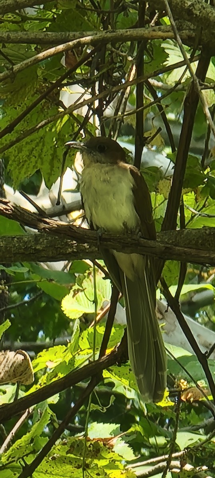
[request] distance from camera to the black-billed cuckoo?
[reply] Around 33.7 inches
